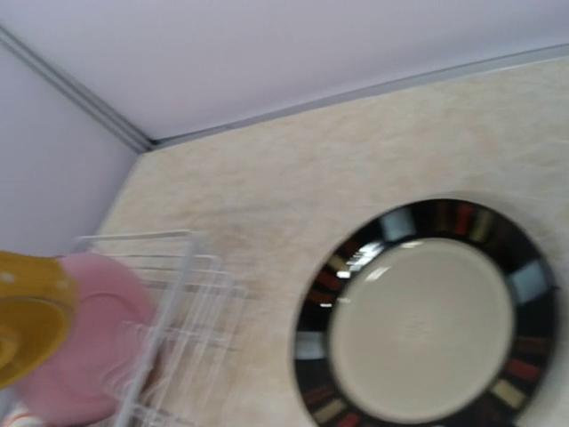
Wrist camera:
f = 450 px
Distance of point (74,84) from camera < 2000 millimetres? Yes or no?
Yes
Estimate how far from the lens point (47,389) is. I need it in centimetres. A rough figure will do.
42 centimetres
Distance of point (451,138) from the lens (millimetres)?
448 millimetres
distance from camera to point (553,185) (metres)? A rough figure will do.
0.35 metres
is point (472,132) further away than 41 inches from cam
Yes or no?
No
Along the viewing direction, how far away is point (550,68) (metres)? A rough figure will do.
0.41 metres
